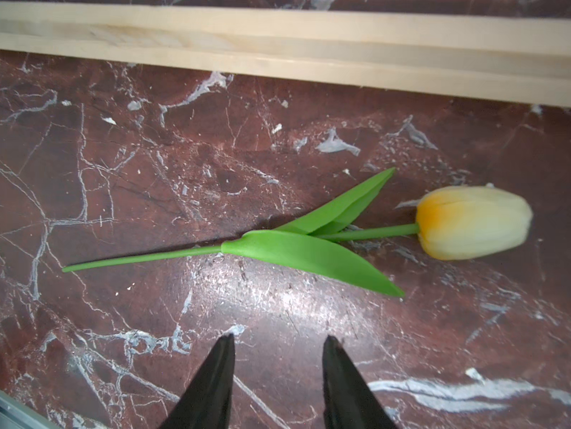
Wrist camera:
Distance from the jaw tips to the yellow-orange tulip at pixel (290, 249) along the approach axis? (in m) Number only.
0.059

